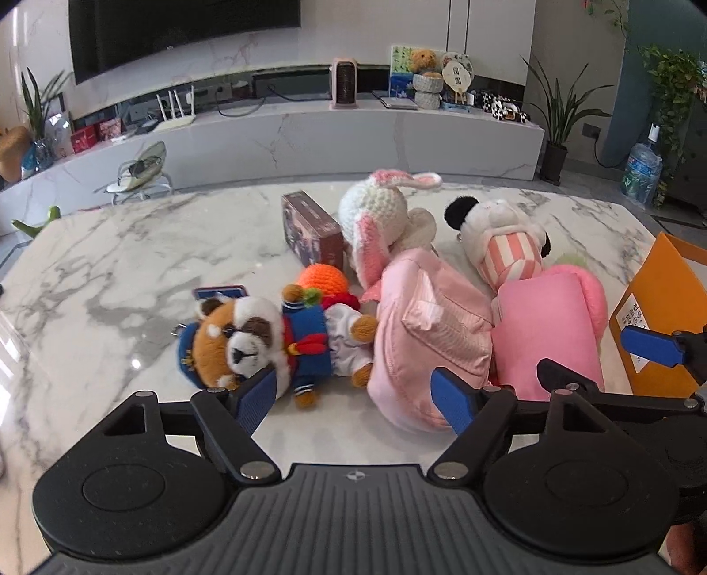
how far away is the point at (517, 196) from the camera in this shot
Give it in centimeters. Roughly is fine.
46
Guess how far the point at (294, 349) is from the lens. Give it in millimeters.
196
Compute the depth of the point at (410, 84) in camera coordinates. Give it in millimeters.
1343
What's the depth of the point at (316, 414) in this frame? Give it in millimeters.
211
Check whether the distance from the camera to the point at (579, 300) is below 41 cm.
yes
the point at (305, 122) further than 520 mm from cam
yes
